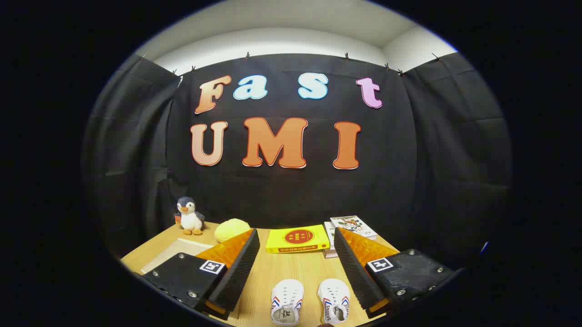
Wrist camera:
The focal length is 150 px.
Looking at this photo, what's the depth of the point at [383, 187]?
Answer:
approx. 30.5 in
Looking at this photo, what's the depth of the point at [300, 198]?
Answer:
approx. 31.6 in
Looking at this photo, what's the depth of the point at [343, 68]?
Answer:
approx. 29.5 in
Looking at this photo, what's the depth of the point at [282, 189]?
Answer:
approx. 31.5 in
